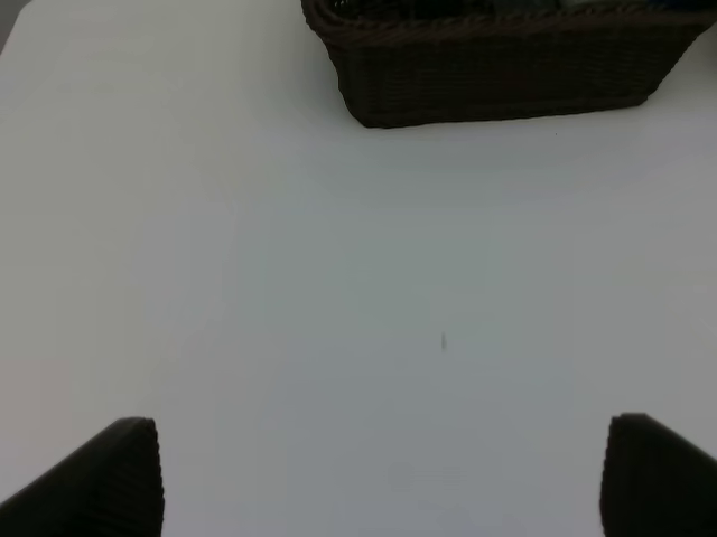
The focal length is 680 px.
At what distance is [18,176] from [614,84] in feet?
1.434

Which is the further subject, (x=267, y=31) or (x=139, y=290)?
(x=267, y=31)

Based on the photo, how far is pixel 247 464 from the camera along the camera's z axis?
37.8cm

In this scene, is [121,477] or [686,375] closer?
[121,477]

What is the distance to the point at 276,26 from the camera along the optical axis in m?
0.594

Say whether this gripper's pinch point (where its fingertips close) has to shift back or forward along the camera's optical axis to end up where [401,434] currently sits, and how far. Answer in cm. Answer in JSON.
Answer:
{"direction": "forward", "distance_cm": 26.4}

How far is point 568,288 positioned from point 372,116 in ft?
0.627

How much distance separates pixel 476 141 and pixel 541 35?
0.317ft

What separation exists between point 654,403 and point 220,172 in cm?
32.8

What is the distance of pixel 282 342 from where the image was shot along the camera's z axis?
0.421 m

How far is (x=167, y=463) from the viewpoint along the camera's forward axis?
378 millimetres

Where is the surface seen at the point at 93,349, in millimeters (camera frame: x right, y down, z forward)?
(-165, 47, 417)

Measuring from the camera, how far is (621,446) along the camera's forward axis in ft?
0.374

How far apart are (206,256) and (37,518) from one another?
1.239 ft

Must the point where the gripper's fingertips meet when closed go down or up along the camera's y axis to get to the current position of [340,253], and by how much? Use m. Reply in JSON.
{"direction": "up", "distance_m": 0.043}

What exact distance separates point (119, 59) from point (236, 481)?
0.373 m

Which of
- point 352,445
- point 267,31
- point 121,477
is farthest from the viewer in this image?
point 267,31

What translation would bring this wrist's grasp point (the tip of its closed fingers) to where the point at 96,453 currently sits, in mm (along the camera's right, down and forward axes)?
(-44, -3, -20)

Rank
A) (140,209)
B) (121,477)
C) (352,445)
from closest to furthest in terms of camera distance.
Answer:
(121,477) < (352,445) < (140,209)

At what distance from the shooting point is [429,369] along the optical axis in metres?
0.411

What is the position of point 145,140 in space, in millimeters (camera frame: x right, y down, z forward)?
(-166, -100, 516)

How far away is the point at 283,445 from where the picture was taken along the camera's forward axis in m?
0.384

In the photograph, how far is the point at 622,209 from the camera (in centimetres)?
48.2

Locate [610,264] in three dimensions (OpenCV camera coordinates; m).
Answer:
(0.163, -0.005, 0.455)

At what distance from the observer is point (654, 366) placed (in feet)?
1.355

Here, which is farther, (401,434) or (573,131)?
(573,131)

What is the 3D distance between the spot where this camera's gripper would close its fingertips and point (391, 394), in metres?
0.282
